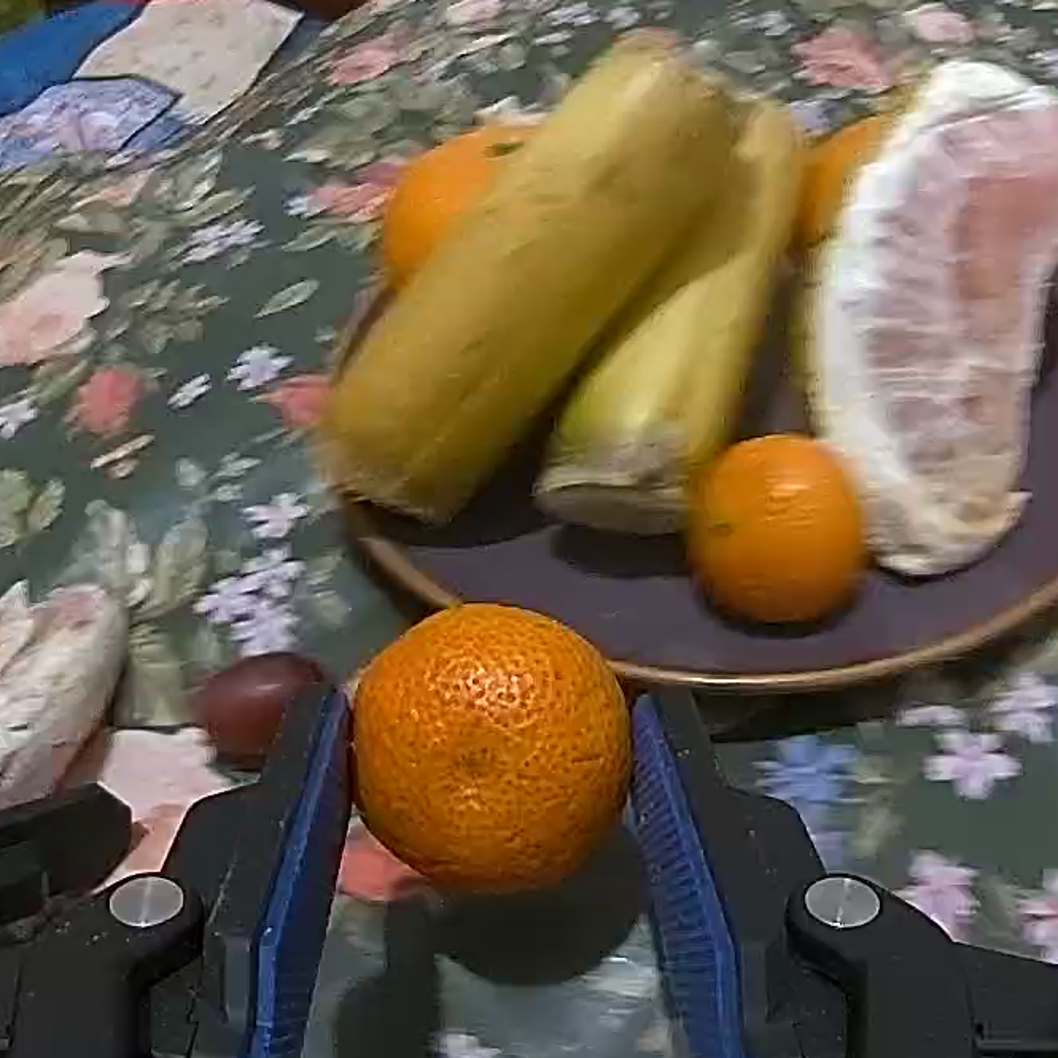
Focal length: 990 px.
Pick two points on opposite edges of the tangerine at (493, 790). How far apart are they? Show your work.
True size ≈ 3.6 cm
Edge pixels: (482, 603), (500, 897)
Size in the image = sqrt((500 - 482)^2 + (897 - 603)^2) = 295 px
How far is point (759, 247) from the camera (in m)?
0.199
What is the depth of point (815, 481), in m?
0.165
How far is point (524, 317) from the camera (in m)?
0.179
